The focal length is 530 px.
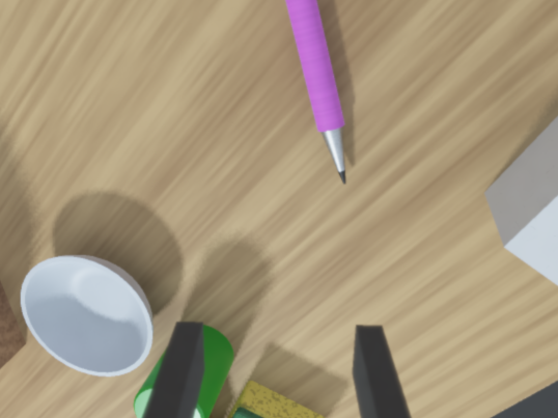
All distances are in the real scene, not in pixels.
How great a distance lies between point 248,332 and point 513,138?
0.632ft

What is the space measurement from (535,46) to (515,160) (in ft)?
0.175

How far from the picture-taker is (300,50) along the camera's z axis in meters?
0.248

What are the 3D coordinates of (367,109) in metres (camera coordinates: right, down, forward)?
(0.044, -0.050, 0.264)

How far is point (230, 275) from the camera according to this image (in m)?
0.321

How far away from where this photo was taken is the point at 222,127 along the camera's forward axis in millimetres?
284

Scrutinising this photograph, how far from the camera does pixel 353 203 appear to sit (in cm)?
28.5

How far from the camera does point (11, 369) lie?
0.398 meters

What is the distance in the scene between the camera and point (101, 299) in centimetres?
34.5

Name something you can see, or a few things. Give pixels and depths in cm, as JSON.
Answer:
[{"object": "bowl", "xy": [88, 314], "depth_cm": 35.3}, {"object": "marker", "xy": [313, 54], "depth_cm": 24.5}]

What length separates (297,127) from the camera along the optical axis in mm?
275

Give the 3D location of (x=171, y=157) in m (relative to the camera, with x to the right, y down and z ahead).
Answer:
(-0.060, -0.029, 0.298)

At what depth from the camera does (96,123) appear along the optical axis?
11.79 inches
